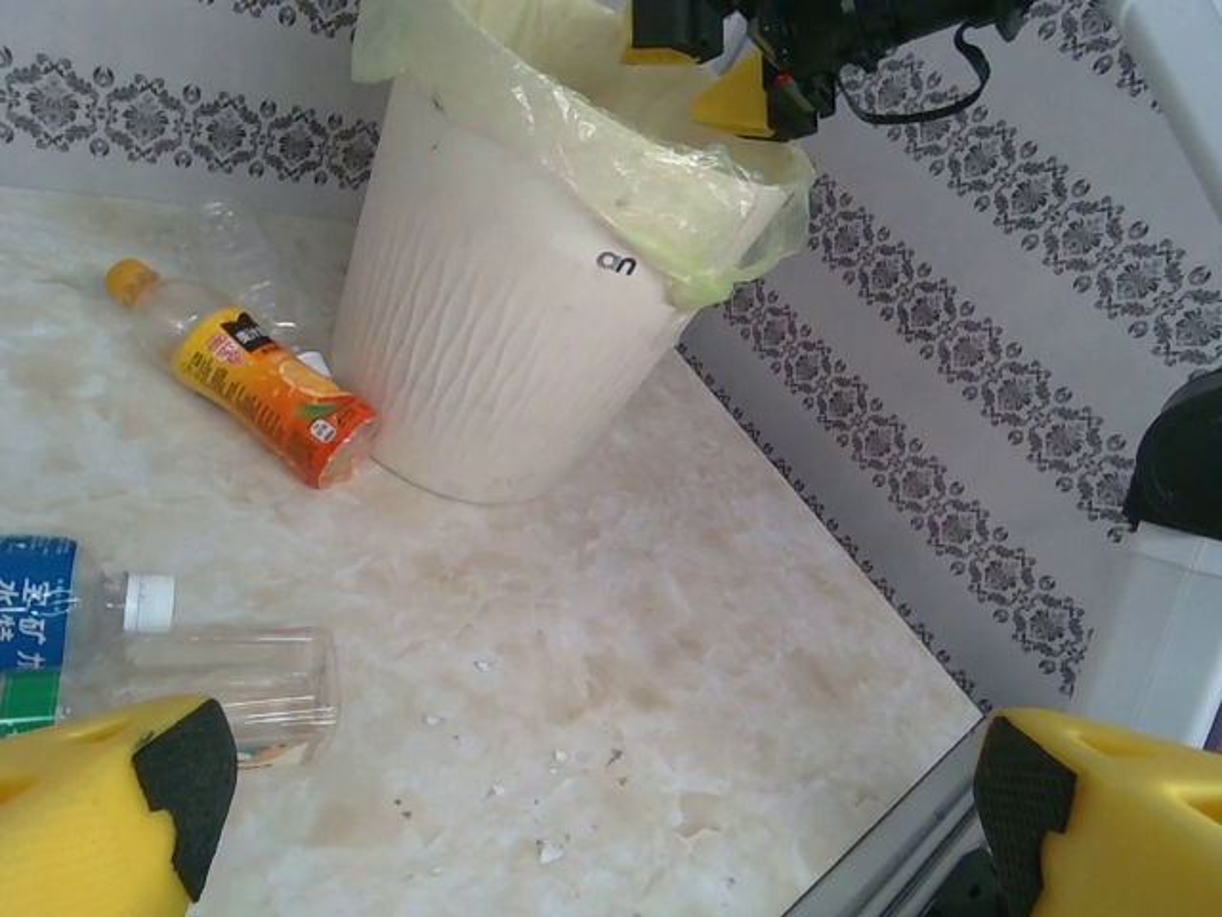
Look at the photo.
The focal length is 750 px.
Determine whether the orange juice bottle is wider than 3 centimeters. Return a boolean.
True
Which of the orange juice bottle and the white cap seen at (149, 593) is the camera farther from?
The orange juice bottle
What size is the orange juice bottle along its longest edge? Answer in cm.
20.5 centimeters
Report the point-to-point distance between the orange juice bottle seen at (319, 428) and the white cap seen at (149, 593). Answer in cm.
14.8 centimeters
